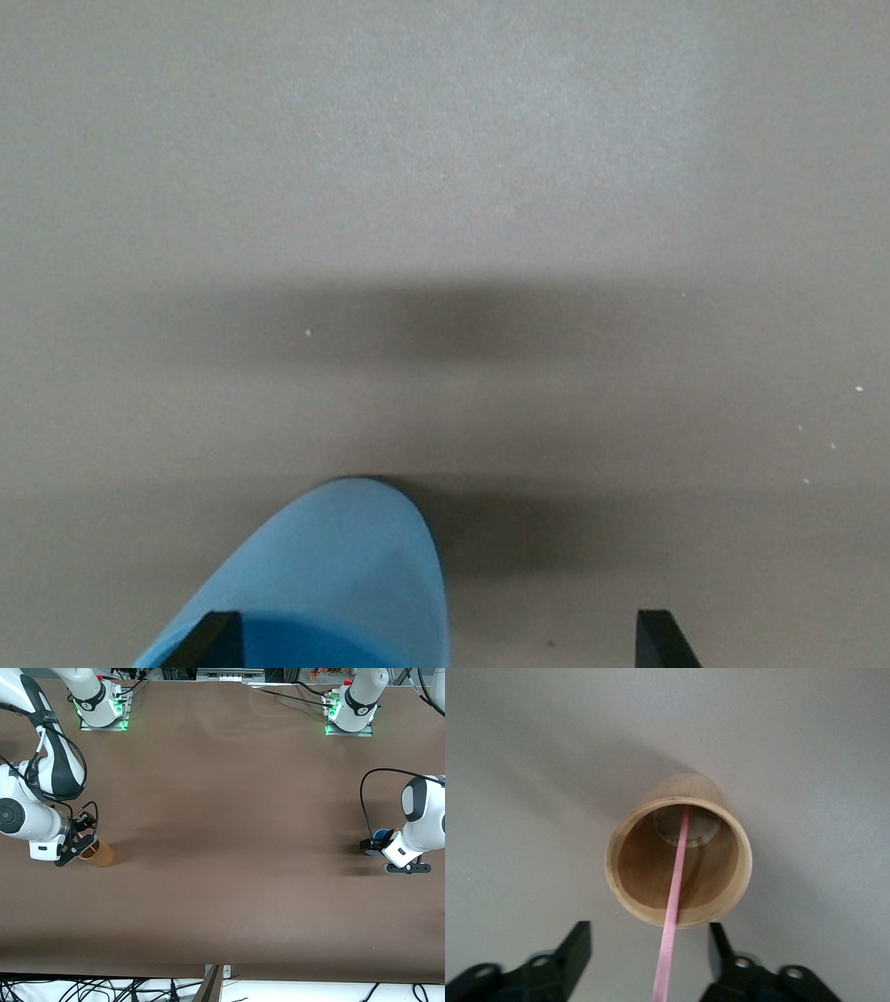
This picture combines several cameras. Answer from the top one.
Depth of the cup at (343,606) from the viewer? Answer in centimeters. Approximately 15.6 cm.
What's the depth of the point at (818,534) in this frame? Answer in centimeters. The camera is 24.9 cm from the point at (818,534).
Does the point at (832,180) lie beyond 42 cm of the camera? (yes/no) no
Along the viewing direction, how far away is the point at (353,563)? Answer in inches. 7.1 in from the camera.
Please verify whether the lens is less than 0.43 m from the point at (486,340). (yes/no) yes
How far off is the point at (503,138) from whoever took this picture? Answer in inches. The point at (503,138) sits about 8.9 in away.
